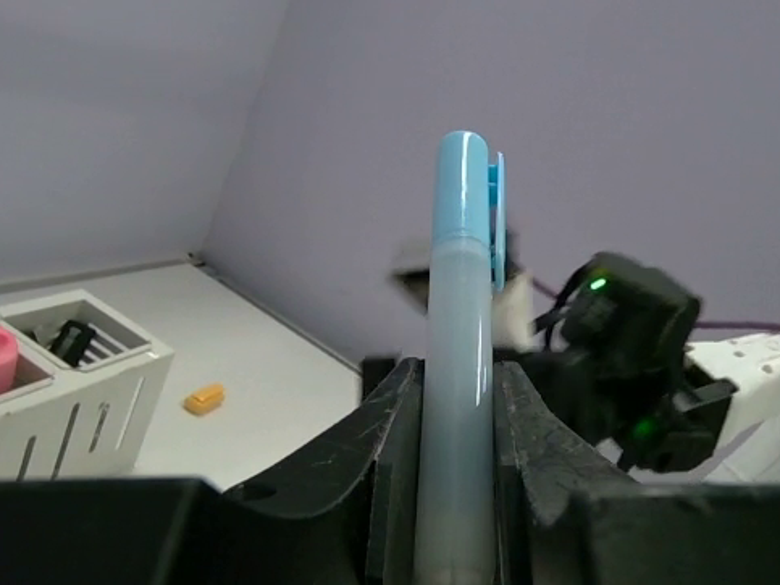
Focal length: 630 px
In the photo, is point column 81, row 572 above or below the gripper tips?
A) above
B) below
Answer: B
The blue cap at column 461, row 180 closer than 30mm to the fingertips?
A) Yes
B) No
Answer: B
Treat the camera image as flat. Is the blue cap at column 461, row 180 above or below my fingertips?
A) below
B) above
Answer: B
